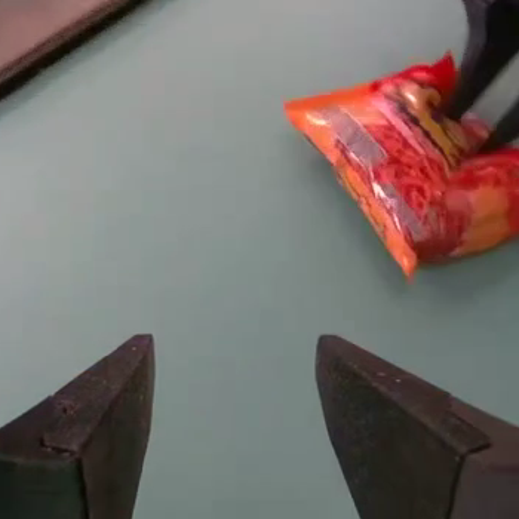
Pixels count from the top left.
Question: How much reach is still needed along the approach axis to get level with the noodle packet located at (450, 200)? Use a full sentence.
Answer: The approach-axis offset between the TCP and the noodle packet located at (450, 200) is 160 mm.

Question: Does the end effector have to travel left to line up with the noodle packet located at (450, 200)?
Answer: no

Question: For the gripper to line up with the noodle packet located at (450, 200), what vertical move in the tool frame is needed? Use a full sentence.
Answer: The tool-frame vertical offset from the gripper line to the noodle packet located at (450, 200) comes out to 3 mm up.

